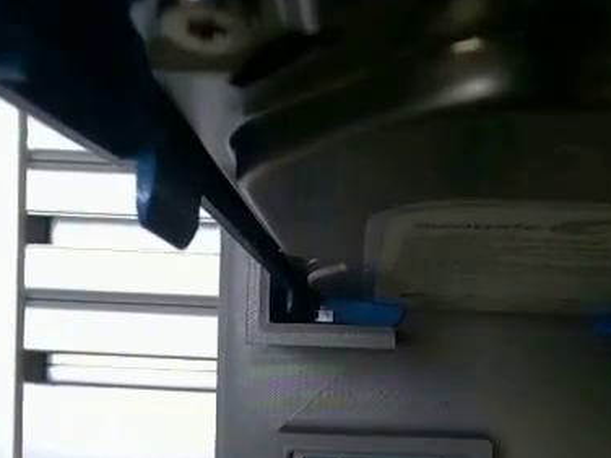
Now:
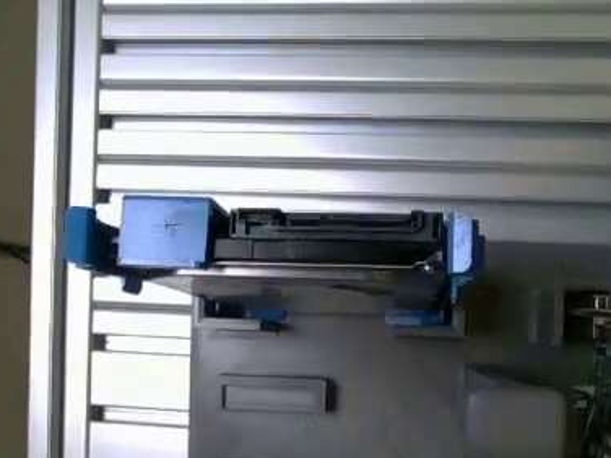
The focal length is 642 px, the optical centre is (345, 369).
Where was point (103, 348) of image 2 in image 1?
[44, 377]
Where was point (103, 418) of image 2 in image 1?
out of view
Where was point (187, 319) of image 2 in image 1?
[207, 323]
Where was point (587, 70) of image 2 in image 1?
out of view
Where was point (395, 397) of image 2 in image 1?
out of view
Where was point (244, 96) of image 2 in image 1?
out of view
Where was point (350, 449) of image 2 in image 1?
out of view
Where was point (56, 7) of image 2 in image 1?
out of view
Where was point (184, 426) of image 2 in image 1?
out of view
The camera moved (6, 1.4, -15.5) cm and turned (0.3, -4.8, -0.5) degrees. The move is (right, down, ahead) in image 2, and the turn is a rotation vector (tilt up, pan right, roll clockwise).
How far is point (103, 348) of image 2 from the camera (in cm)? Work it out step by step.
In image 1: (44, 377)
Lens distortion: small
With the camera's turn undone = (44, 377) rotated by (-0.3, 4.8, 0.5) degrees = (107, 378)
Disparity in y = 378 - 348 = 30 px
Pixels from centre = 378 - 369 = 9 px
Depth = (focal length · move down - pixels from centre · move ahead) / disparity = (642 · 1.4 - 9 · (-15.5)) / 30 = (898.8 - (-139.5)) / 30 = 1038.3 / 30 = 34.6 cm
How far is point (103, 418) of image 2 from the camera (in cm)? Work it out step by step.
In image 1: out of view, so can't triangulate
Depth by eye ≈ 35.2 cm
